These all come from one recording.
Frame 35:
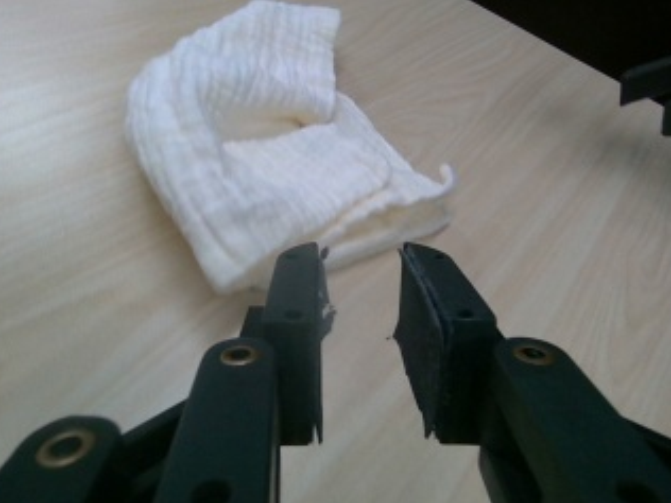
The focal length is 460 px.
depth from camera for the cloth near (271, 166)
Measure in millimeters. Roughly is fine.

about 221mm

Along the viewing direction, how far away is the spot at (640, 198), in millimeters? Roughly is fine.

about 345mm

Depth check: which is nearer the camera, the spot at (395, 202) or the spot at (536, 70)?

the spot at (395, 202)

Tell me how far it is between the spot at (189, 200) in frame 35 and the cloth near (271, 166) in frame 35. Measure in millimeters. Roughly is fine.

about 54mm

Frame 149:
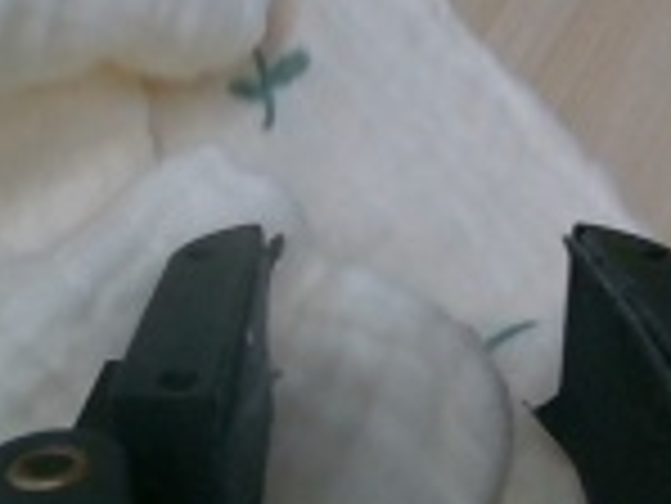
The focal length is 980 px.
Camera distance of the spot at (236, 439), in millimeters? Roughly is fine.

about 79mm

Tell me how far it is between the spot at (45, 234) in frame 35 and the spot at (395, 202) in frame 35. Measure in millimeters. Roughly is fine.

about 158mm

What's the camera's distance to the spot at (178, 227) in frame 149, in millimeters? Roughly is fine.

about 121mm

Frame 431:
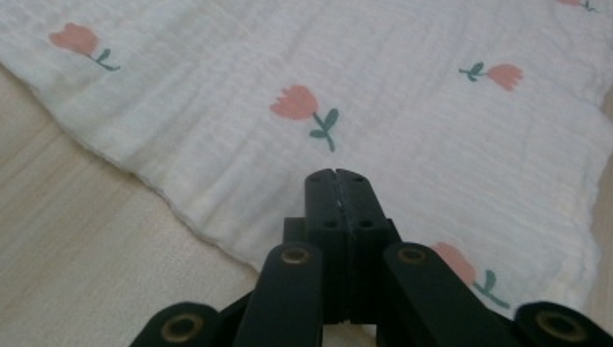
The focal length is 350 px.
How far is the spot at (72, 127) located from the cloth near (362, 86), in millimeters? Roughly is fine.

about 106mm

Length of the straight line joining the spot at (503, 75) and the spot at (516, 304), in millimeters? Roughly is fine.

about 105mm

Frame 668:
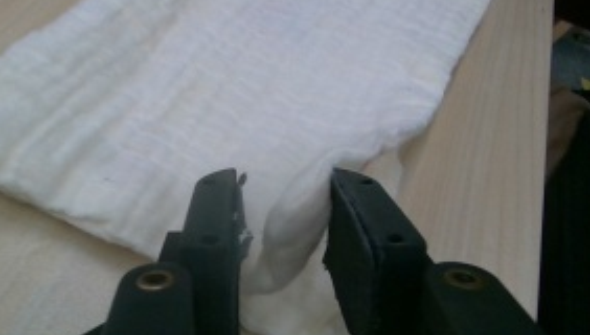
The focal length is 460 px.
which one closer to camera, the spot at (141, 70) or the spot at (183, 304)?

the spot at (183, 304)

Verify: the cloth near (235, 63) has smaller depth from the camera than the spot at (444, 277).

no

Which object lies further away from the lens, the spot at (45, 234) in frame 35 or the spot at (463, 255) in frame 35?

the spot at (463, 255) in frame 35

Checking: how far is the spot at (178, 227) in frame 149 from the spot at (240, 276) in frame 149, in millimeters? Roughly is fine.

about 31mm

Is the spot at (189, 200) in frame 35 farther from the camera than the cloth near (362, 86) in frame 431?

yes

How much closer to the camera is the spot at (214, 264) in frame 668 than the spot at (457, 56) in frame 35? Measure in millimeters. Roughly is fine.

351mm

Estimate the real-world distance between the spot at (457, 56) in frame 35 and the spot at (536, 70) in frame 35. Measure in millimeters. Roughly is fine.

about 85mm

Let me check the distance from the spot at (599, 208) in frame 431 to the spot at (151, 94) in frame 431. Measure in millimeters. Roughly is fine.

about 177mm

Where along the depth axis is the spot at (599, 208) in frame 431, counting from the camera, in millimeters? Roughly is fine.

about 141mm

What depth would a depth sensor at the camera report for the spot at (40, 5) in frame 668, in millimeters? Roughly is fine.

about 167mm

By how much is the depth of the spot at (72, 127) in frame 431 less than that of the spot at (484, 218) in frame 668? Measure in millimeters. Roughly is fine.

66mm

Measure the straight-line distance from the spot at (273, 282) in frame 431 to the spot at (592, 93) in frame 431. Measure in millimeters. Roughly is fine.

about 192mm

